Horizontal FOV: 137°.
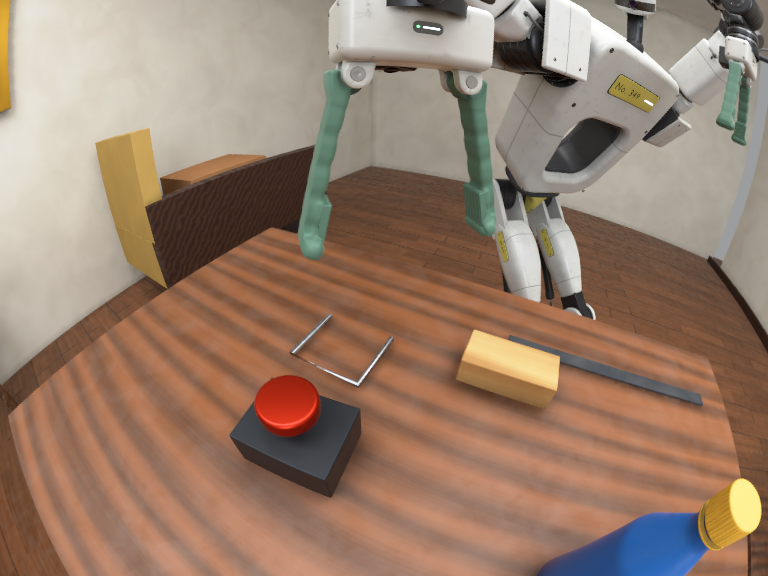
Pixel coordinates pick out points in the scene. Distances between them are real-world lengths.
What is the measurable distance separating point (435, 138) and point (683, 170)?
129.29 inches

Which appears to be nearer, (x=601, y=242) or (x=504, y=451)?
(x=504, y=451)

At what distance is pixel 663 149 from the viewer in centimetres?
249.2

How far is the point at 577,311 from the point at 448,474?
826 mm

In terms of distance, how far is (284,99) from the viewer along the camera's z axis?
2.612 m

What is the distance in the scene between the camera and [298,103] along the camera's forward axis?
9.171ft

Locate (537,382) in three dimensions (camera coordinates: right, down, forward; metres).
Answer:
(0.174, 0.107, 0.323)

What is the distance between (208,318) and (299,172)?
1.823 metres

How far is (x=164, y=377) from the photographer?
346 mm

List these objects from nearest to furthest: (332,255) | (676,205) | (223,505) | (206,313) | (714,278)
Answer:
1. (223,505)
2. (206,313)
3. (332,255)
4. (714,278)
5. (676,205)

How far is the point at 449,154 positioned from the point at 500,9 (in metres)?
3.848

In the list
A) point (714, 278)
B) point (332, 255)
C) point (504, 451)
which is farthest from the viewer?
point (714, 278)

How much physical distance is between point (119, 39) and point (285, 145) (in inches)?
76.06

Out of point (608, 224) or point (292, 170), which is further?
point (608, 224)

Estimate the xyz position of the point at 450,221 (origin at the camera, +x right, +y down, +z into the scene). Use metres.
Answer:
(0.600, -0.600, 2.806)

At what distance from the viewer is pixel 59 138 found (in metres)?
1.020

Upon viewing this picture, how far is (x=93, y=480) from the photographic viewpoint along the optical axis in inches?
8.06

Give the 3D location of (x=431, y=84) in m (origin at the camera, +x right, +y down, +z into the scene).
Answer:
(0.605, -2.594, 3.486)

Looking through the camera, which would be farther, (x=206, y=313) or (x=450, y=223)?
(x=450, y=223)

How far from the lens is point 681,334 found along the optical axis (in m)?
1.550

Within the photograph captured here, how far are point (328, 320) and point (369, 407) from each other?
0.157 metres

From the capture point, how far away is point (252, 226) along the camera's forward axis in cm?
181.3

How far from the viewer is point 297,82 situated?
8.729 feet
